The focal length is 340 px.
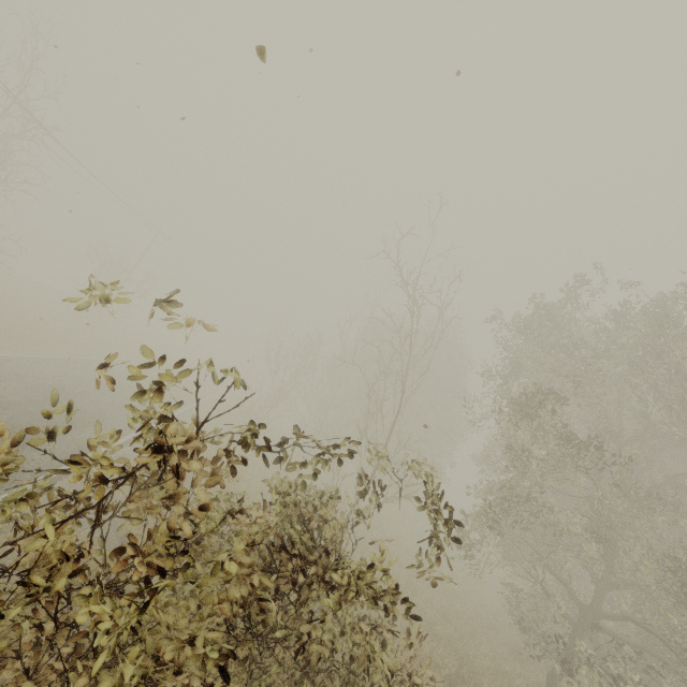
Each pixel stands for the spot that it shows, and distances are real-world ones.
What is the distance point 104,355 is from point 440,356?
91.1 feet

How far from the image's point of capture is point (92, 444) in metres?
2.90

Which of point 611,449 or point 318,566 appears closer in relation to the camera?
point 318,566

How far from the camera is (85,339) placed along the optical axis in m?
26.0

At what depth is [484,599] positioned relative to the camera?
18.4 metres

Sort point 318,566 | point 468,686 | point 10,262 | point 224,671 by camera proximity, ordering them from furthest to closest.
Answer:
point 10,262 → point 468,686 → point 318,566 → point 224,671

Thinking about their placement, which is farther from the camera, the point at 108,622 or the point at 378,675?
the point at 378,675

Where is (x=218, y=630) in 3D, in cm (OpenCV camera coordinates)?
(-112, 258, 308)

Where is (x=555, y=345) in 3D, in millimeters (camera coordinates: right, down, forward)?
(8486, 64, 13750)

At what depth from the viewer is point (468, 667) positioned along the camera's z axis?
1185 centimetres

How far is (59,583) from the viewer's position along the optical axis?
208 centimetres

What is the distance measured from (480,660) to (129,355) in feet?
108

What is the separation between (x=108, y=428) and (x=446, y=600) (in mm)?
16998

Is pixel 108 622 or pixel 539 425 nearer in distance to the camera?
pixel 108 622

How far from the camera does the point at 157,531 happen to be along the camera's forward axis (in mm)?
2822

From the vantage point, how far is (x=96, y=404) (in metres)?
16.0

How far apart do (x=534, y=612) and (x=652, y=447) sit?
8285 mm

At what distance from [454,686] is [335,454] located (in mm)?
12578

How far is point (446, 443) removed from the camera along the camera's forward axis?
87.7 feet

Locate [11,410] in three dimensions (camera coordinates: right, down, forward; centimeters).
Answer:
(-1117, 226, 1155)

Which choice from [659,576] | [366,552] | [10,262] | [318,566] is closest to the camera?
[318,566]
